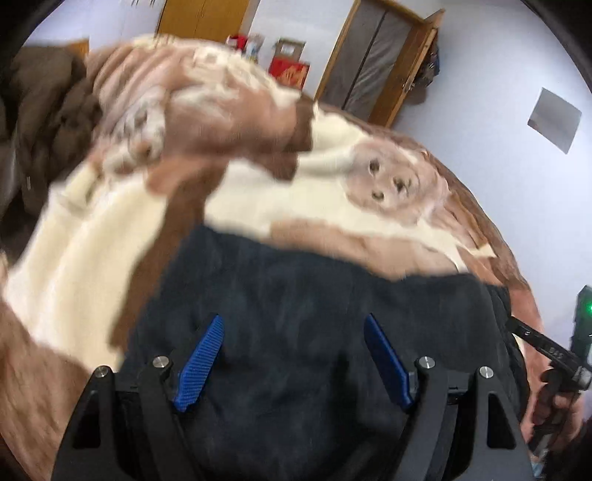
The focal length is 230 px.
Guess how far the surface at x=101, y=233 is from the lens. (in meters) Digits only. 0.217
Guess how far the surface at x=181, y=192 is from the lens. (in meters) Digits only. 0.309
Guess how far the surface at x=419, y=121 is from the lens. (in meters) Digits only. 1.801
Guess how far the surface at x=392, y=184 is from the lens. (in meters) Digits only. 0.490
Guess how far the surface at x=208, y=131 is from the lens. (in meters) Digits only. 0.364
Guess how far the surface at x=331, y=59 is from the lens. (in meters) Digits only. 1.790
